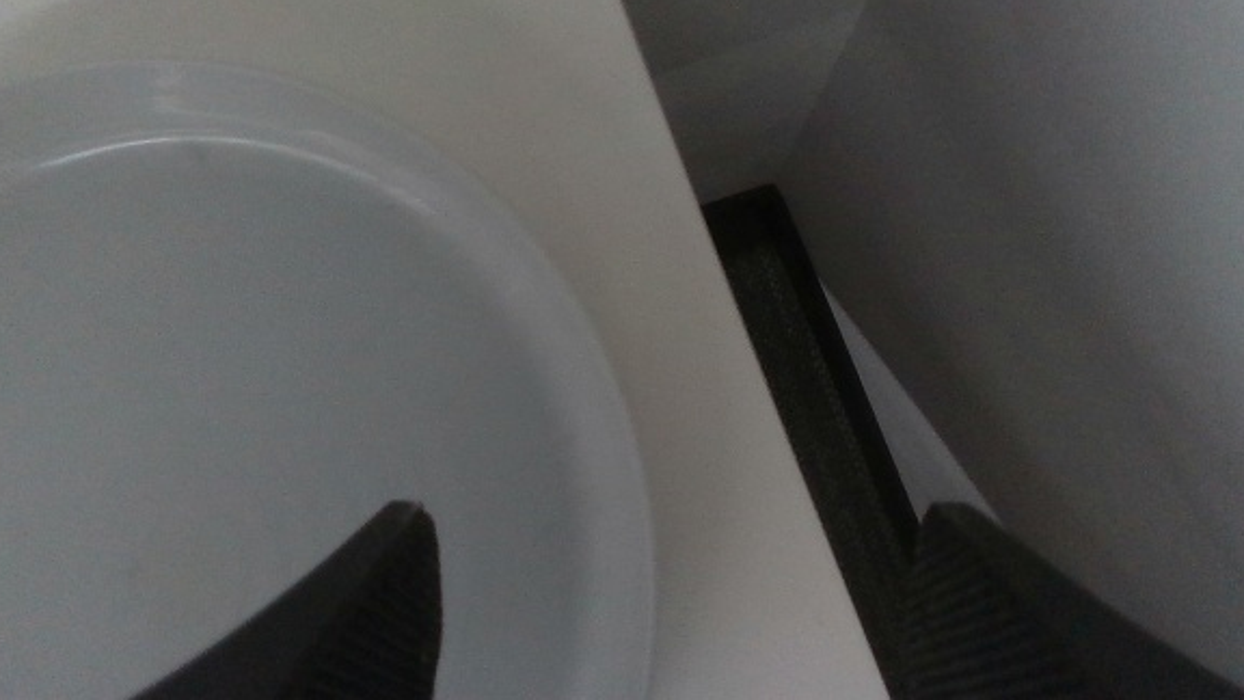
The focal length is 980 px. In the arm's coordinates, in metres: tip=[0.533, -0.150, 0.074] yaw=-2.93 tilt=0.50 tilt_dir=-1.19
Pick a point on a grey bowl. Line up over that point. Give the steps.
Grey bowl: pixel (188, 398)
Where the gripper would land: (692, 520)
Error right in the image ≈ -0.102 m
Error up in the image ≈ 0.024 m
Image right, in the arm's axes = (cos(yaw), sin(yaw)) = (cos(-2.93), sin(-2.93)) = (-0.978, -0.210)
Image up, in the arm's axes = (-sin(yaw), cos(yaw)) = (0.210, -0.978)
Move = error right * image right + error up * image up = -0.102 * (-0.978, -0.210) + 0.024 * (0.210, -0.978) = (0.105, -0.002) m
Target = tip + move = (0.533, -0.150) + (0.105, -0.002) = (0.638, -0.152) m
Length of the move = sqrt(0.105^2 + (-0.002)^2) = 0.105 m
Lined up before the move (within 0.02 m)? 0.105 >= 0.02, so no
